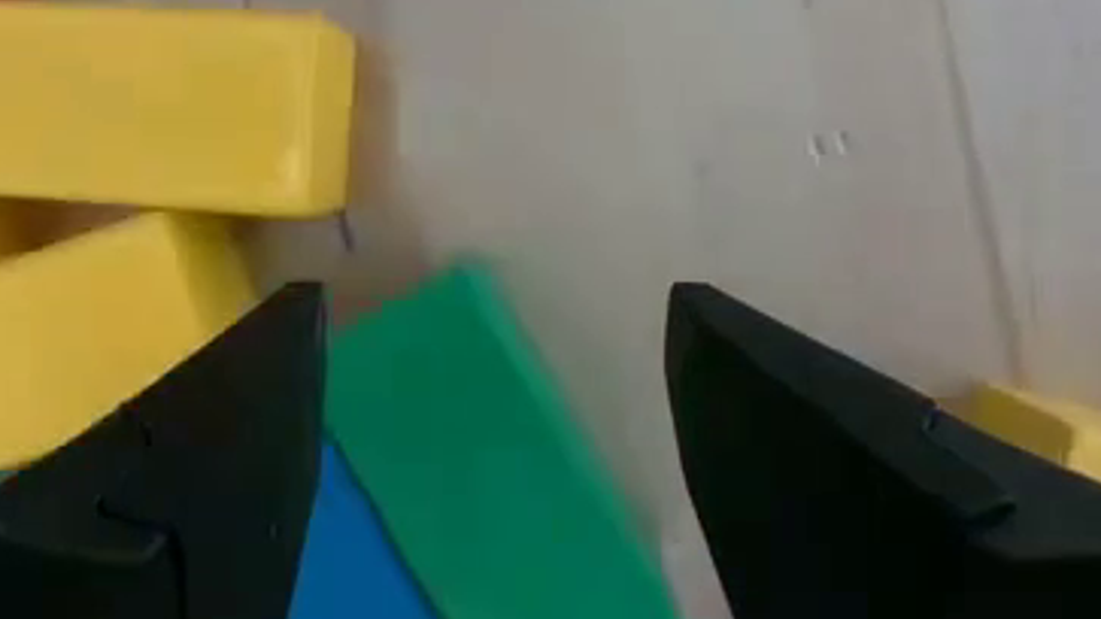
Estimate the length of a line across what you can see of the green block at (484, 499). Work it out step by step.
Actual size ≈ 3.1 cm
Opposite edges: (398, 550), (584, 441)
Apparent size = √((584 - 398)² + (550 - 441)²) = 216 px
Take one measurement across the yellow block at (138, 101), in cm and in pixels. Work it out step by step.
Actual size ≈ 2.8 cm
Opposite edges: (134, 205), (143, 11)
Apparent size = √((143 - 134)² + (205 - 11)²) = 194 px
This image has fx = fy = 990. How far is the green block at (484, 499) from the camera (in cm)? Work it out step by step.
Depth = focal length · actual size / apparent size = 990 · 3.1 / 216 = 14.2 cm
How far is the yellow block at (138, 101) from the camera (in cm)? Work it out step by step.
Depth = focal length · actual size / apparent size = 990 · 2.8 / 194 = 14.3 cm
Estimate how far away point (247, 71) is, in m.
0.14
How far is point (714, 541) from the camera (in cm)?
9.2
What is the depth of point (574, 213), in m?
0.16
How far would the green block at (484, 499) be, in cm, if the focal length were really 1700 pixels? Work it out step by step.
Depth = focal length · actual size / apparent size = 1700 · 3.1 / 216 = 24.4 cm
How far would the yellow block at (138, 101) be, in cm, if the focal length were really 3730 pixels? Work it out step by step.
Depth = focal length · actual size / apparent size = 3730 · 2.8 / 194 = 53.8 cm
